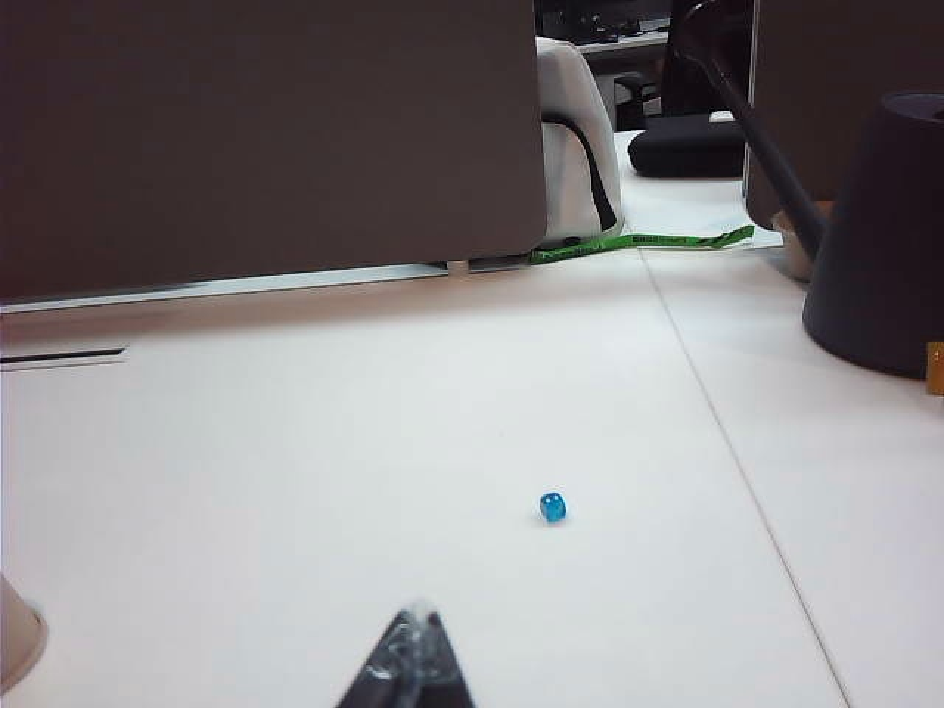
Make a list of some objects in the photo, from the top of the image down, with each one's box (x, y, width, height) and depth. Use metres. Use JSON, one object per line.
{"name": "black monitor", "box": [0, 0, 546, 302], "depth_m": 0.664}
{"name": "white bag", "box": [537, 37, 87, 211], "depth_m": 0.712}
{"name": "black cone-shaped object", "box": [804, 93, 140, 285], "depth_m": 0.463}
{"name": "black cushion", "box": [628, 114, 117, 63], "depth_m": 0.960}
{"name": "green lanyard", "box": [528, 226, 226, 38], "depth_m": 0.713}
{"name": "blue dice", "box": [540, 491, 26, 33], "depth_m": 0.371}
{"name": "beige paper cup", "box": [0, 575, 47, 120], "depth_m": 0.325}

